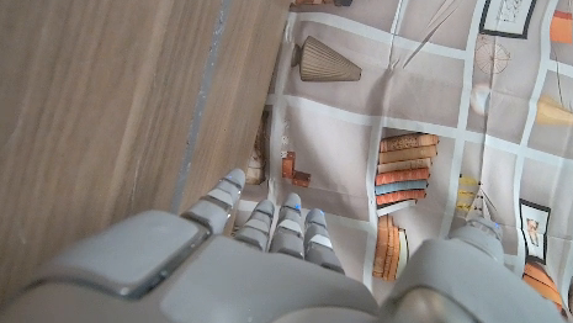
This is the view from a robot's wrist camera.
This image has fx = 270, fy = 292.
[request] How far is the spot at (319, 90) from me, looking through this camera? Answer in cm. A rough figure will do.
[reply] approx. 53 centimeters
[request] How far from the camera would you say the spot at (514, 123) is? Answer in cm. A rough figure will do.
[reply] approx. 49 centimeters
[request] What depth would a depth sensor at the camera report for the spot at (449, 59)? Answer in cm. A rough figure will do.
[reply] approx. 52 centimeters
